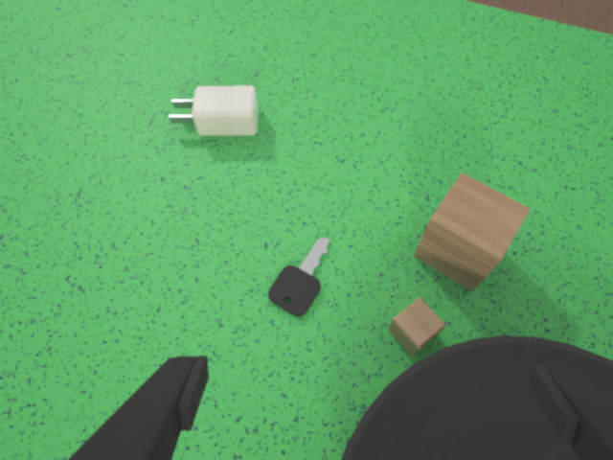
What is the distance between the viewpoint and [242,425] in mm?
218

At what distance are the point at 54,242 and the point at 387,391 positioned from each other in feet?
0.661

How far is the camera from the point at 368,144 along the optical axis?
292mm

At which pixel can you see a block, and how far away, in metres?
(470,232), 0.214 metres

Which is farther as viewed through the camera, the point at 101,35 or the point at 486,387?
the point at 101,35

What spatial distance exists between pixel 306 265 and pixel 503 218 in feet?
0.334

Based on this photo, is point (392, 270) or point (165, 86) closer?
point (392, 270)

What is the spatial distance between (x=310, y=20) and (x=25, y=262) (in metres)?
0.252

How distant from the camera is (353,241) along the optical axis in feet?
0.856

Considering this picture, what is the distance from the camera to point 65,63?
0.330 meters

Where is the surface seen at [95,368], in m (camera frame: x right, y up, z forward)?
(-0.106, -0.069, 0.231)

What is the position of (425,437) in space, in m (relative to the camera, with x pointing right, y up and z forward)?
(0.053, -0.091, 0.204)

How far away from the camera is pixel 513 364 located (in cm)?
20.2

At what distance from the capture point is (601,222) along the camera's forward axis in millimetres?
263

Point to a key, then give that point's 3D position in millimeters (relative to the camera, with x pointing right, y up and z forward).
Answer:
[299,283], at (-4, -28, 247)

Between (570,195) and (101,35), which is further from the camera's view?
(101,35)

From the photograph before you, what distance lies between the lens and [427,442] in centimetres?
20.5

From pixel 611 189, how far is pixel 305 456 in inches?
9.06

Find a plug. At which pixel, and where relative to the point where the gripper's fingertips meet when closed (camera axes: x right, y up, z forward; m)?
[220,110], offset (-0.063, 0.099, 0.189)

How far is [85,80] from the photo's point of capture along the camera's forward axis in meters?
0.322
